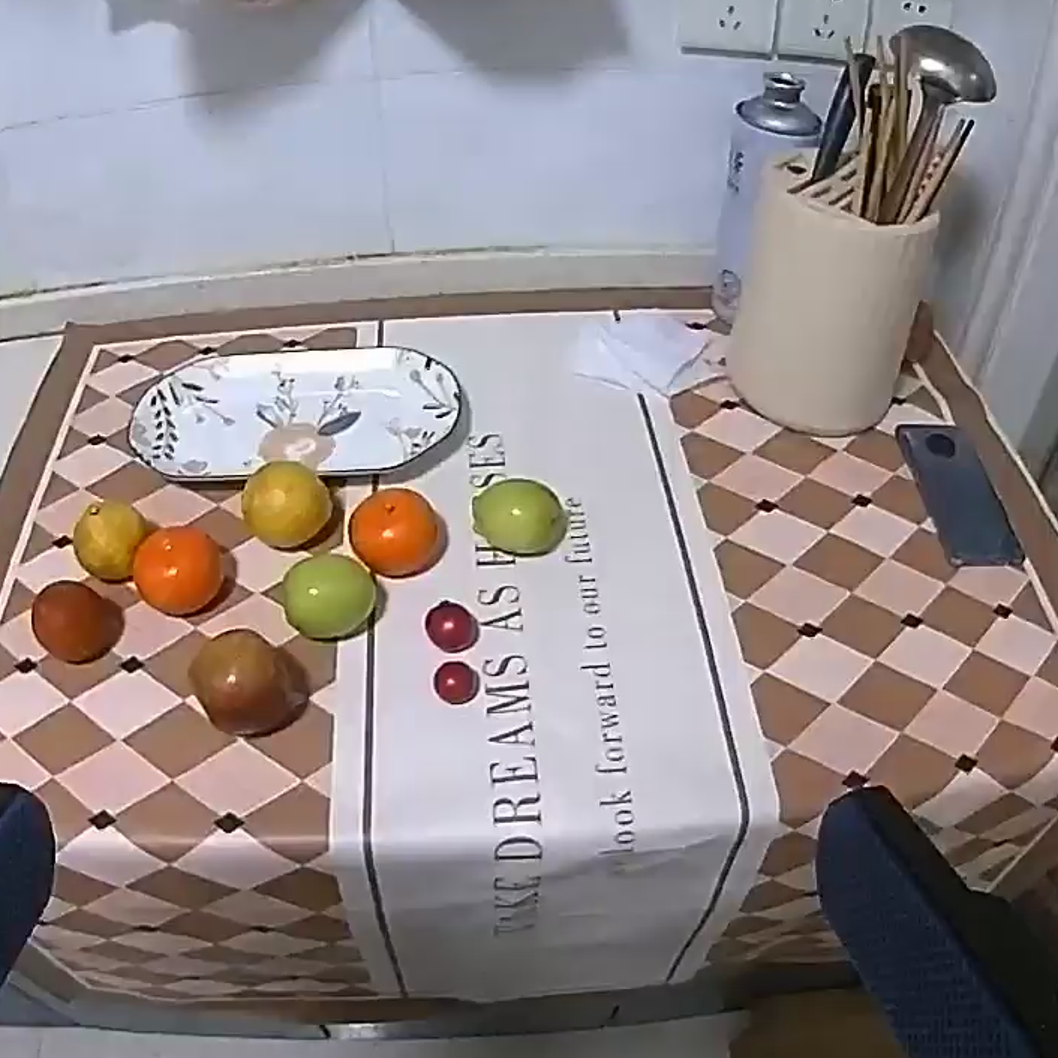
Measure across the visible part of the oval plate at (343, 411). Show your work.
True span ≈ 27.9 cm
Edges: (131, 421), (461, 407)
Span in pixels = √((461 − 131)² + (421 − 407)²) = 330 px
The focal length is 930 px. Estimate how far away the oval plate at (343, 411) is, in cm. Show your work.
Distance = focal length × true span ÷ span in pixels = 930 × 27.9 ÷ 330 = 78.6 cm
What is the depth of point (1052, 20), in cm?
58.2
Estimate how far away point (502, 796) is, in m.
0.534
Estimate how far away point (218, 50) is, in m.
0.709
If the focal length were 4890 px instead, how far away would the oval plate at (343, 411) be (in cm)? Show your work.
Distance = focal length × true span ÷ span in pixels = 4890 × 27.9 ÷ 330 = 413.4 cm
